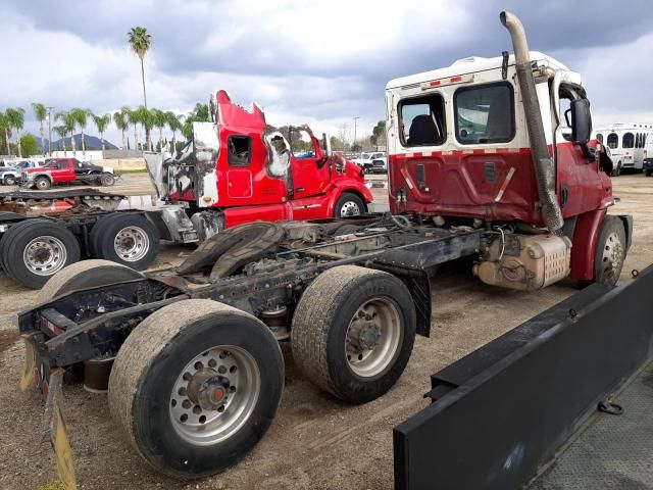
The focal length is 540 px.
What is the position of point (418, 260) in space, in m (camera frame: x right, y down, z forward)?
(0.81, 0.14, 4.71)

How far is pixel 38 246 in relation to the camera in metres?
7.69

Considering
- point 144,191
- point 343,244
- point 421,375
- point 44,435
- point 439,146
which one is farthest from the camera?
point 144,191

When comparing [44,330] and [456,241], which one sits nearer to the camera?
[44,330]

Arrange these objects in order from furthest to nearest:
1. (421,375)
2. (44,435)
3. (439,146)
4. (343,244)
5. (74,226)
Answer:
1. (74,226)
2. (439,146)
3. (343,244)
4. (421,375)
5. (44,435)

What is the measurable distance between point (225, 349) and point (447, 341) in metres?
2.63

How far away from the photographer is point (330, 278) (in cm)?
363

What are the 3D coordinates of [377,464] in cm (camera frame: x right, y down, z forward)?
(28, 123, 300)

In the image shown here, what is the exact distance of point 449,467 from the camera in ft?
6.43

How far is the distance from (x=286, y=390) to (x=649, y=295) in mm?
2573

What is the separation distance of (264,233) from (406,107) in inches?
105

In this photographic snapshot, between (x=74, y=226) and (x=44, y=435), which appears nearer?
(x=44, y=435)

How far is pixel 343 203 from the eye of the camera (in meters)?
11.0

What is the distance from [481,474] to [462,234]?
11.7 feet

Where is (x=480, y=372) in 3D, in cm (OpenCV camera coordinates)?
(64, 53, 225)

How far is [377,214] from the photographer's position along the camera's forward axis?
7.12m

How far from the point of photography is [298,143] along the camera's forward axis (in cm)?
1032

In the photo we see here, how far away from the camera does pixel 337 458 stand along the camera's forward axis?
121 inches

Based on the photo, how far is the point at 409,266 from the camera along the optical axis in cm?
420

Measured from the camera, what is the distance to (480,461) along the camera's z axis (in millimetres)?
2137

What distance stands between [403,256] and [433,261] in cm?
64

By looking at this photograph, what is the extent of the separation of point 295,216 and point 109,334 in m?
7.21

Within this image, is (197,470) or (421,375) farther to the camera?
(421,375)
